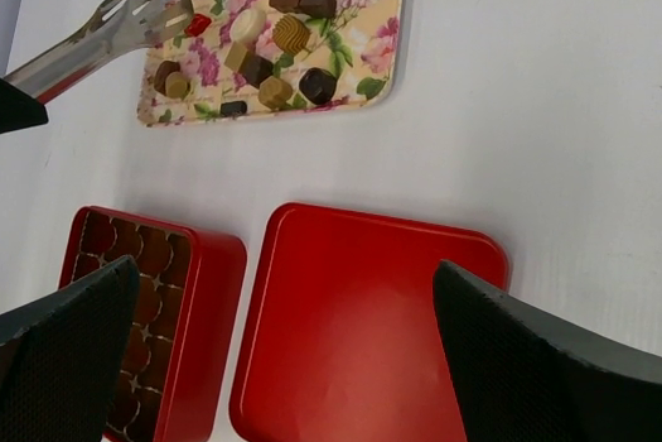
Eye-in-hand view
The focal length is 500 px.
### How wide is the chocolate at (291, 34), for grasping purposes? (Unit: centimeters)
3.1 cm or so.

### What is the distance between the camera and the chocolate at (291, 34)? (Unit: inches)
The chocolate at (291, 34) sits about 15.8 in away.

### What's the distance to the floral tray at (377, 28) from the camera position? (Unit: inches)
Somewhere near 14.7 in.

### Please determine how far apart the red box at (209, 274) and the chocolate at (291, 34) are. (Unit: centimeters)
About 20.4 cm apart.

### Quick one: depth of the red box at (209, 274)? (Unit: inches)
Roughly 15.2 in.

